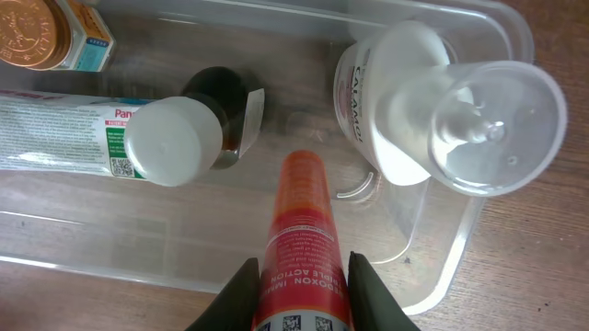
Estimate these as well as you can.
Q: To be at the container at (x=132, y=230), must the white cap at (x=172, y=131) go farther from the camera or closer to it?
(1) farther
(2) closer
A: 1
Q: In the camera image, is the white cap at (x=172, y=131) up or down from the container at (x=132, y=230)?
(1) up
(2) down
A: 1
Q: If the fingers spread to 6 cm, is the white cap at (x=172, y=131) too wide for them?
(1) No
(2) Yes
A: 1
